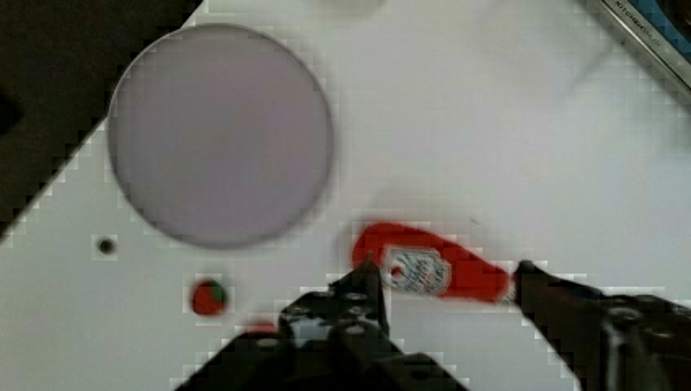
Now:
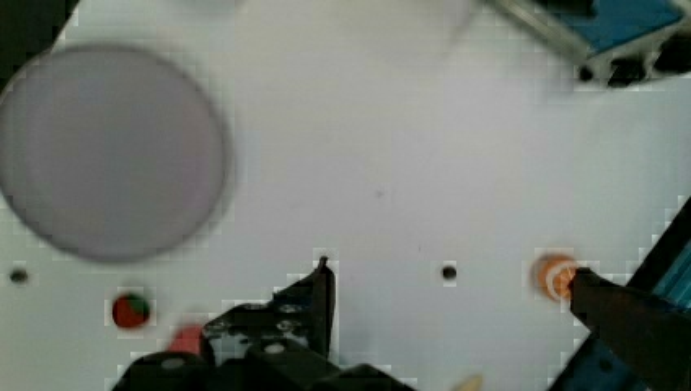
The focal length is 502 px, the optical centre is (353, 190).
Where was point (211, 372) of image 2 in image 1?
on the gripper
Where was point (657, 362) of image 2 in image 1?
on the gripper
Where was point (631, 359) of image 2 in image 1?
on the gripper
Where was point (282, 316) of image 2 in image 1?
on the gripper
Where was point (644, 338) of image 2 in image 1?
on the gripper
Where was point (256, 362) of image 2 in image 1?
on the gripper
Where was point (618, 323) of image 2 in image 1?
on the gripper
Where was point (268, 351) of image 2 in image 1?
on the gripper
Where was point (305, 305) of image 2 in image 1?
on the gripper
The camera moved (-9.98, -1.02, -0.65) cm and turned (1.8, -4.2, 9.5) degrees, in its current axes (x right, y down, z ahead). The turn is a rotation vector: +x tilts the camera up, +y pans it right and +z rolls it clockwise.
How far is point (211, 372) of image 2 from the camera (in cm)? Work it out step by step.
Same point in image 1: it moves with the camera, so can't triangulate
Depth ≈ 9.8 cm
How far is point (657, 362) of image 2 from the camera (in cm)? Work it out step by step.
Same point in image 1: it moves with the camera, so can't triangulate
Depth ≈ 12.9 cm
